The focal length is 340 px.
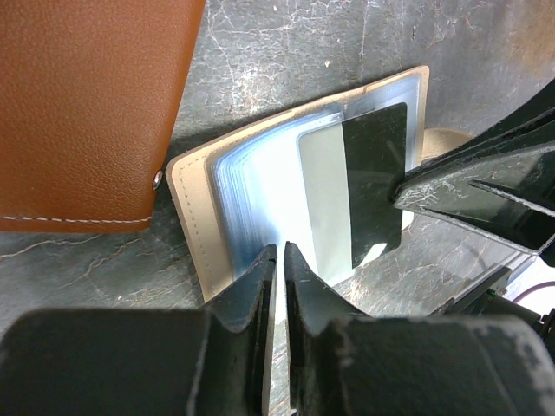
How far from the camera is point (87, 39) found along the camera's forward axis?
76mm

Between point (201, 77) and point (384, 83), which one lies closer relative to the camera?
point (201, 77)

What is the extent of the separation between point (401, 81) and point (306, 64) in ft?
0.208

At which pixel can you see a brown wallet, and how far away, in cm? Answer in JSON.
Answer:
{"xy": [87, 104], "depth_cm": 8.0}

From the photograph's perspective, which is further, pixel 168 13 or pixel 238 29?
pixel 238 29

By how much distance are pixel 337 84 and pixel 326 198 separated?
0.051 metres

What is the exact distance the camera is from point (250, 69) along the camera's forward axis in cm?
12.1

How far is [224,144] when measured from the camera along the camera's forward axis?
11.8 centimetres

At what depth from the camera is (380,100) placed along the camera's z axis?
16.5 centimetres

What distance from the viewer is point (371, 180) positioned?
167mm

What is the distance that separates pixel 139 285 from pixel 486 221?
0.557 feet

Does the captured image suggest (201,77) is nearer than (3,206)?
No

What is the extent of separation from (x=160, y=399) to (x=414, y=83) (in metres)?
0.193

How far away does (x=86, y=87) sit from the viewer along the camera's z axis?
7.9 cm

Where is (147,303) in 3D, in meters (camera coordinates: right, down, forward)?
(-0.050, 0.035, 0.126)

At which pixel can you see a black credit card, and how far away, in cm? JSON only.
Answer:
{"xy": [375, 173], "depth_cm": 16.6}

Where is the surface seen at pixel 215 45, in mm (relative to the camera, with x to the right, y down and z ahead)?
(-22, -53, 110)

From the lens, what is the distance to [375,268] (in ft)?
0.768

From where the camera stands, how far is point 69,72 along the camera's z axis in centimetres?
7.6
